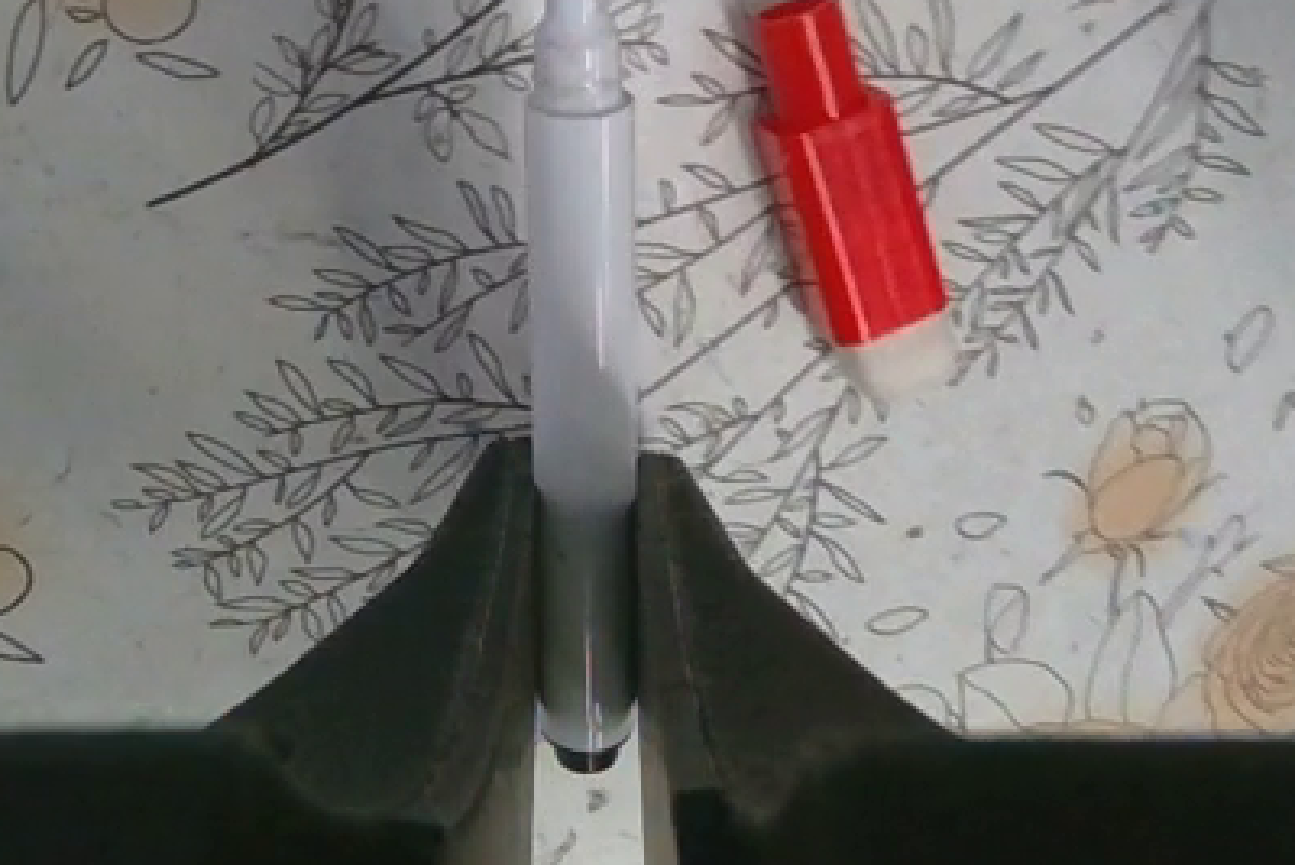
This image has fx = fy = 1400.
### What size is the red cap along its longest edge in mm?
close to 35mm

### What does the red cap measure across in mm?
Roughly 13mm.

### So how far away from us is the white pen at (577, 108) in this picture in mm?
I'd estimate 108mm.

